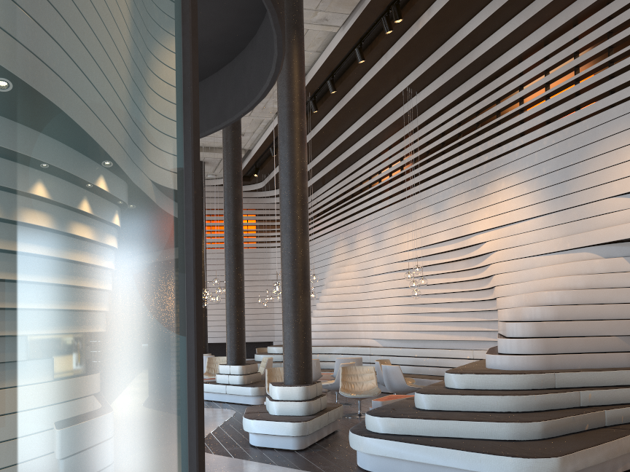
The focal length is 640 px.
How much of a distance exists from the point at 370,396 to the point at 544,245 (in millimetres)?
3363

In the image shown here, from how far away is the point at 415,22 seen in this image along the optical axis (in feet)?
32.6

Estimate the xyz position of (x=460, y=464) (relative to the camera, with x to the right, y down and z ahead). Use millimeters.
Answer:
(1246, 1954, 5381)

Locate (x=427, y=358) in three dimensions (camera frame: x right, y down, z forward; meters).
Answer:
(2.25, 2.45, 12.70)

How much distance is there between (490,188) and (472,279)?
1.77 metres

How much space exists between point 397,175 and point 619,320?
699 centimetres

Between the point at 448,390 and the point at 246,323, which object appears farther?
the point at 246,323

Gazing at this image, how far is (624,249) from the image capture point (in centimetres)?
756

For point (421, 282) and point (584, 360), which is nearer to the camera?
point (584, 360)

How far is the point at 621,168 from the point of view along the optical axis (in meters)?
7.56

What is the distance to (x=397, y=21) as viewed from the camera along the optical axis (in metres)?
9.52

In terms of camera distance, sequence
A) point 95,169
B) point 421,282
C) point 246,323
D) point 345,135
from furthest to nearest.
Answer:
point 246,323 → point 345,135 → point 421,282 → point 95,169

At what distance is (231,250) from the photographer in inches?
488

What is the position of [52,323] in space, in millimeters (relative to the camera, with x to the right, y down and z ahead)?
(-442, 148, 1068)

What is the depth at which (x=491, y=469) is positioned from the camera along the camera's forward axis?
5184mm

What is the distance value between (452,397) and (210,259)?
49.2 ft

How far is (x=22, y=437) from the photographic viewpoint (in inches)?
39.5

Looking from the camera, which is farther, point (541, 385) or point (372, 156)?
point (372, 156)

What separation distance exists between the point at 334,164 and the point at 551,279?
9071 millimetres

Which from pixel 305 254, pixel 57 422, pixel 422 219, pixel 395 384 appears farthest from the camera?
pixel 422 219

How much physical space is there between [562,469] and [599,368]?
7.48 ft

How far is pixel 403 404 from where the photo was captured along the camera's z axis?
703cm

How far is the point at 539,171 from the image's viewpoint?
9.01 meters
